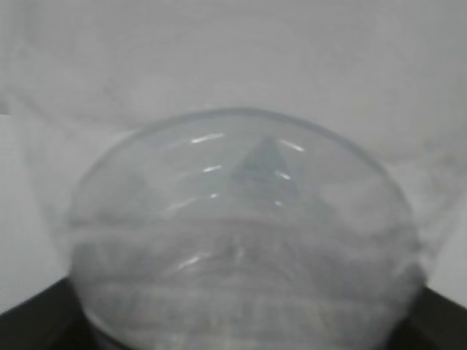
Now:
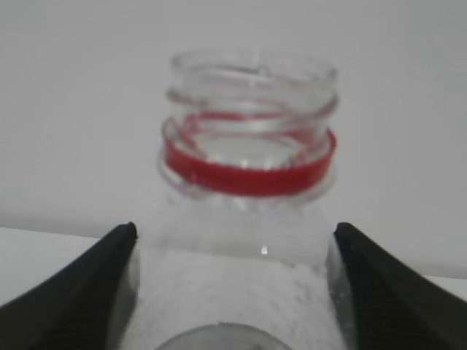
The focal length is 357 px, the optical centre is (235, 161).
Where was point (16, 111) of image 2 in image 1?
out of view
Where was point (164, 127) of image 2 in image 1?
out of view
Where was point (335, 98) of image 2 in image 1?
out of view
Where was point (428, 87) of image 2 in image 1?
out of view
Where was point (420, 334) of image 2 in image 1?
on the gripper
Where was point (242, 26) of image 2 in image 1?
out of view
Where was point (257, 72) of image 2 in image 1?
out of view
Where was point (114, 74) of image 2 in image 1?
out of view
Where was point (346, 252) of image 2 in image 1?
on the gripper
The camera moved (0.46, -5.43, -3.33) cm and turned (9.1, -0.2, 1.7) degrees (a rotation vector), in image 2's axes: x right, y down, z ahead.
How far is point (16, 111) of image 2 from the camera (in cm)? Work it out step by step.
In image 1: out of view, so can't triangulate
Estimated depth ≈ 34.3 cm
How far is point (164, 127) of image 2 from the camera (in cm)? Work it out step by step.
In image 1: out of view, so can't triangulate
Estimated depth ≈ 33.7 cm
